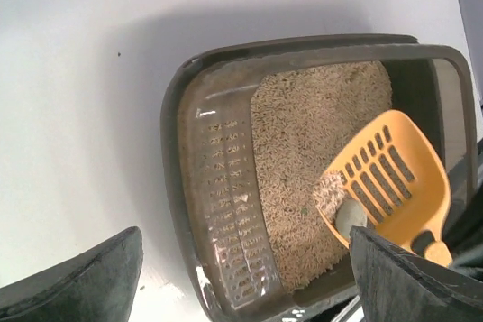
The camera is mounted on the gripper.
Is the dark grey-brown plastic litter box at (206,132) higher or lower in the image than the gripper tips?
Higher

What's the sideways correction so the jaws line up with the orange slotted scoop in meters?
Right 0.12 m

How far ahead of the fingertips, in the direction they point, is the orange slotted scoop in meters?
Approx. 0.13 m

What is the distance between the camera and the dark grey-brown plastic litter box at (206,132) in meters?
Approx. 0.27 m

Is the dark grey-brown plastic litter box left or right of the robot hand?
Left

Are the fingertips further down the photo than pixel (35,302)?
No

